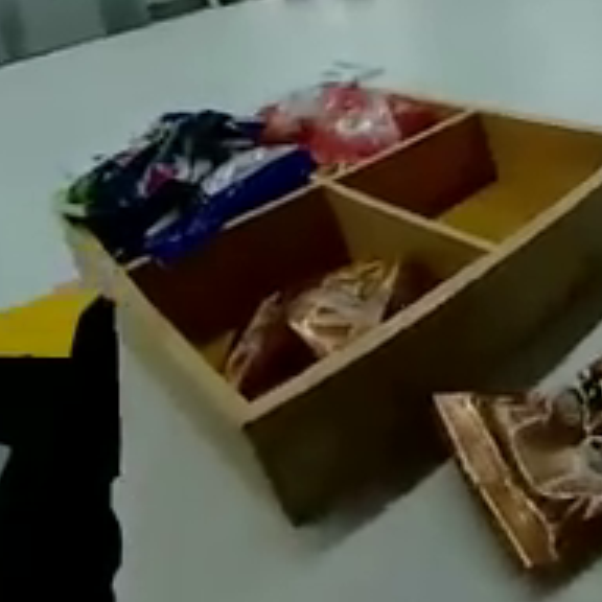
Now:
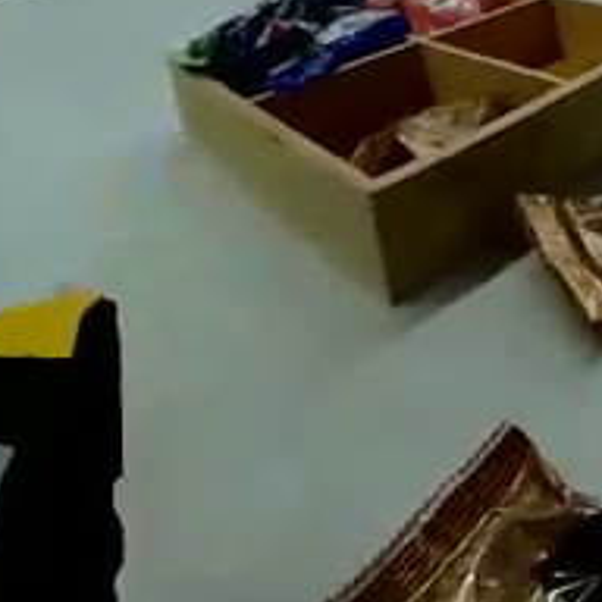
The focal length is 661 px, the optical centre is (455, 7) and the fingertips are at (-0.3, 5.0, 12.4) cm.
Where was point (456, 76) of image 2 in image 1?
[367, 226]
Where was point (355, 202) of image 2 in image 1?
[232, 427]
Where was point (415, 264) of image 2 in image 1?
[310, 487]
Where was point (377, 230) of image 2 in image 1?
[260, 460]
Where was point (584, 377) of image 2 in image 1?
out of view
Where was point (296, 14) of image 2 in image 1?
[181, 153]
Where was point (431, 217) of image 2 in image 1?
[326, 436]
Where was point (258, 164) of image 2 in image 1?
[141, 341]
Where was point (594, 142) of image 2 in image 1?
[532, 302]
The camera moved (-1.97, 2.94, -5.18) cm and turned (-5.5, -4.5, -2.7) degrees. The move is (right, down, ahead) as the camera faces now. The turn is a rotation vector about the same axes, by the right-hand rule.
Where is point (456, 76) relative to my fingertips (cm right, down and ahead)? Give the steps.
Same point in image 1: (367, 226)
Lens distortion: too large to triangulate
Depth by eye ≈ 31.8 cm
Right of the camera = (x − centre x) × depth ÷ focal length = (456 − 455) × 31.8 ÷ 661 = 0.0 cm
Down from the camera = (y − centre y) × depth ÷ focal length = (76 − 7) × 31.8 ÷ 661 = 3.3 cm
Offset = (right, down, depth) − fingertips = (0.0, 3.3, 31.8) − (-0.3, 5.0, 12.4) = (0.3, -1.7, 19.4) cm
Between the fingers? no
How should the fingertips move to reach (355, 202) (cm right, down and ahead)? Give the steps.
Same point in image 1: (232, 427)
Lens distortion: too large to triangulate
Depth by eye ≈ 20.5 cm
Right of the camera ≈ -3.2 cm
Down from the camera ≈ 6.3 cm
Offset = (right, down, depth) − fingertips = (-3.2, 6.3, 20.5) − (-0.3, 5.0, 12.4) = (-2.9, 1.3, 8.1) cm
Between the fingers? no
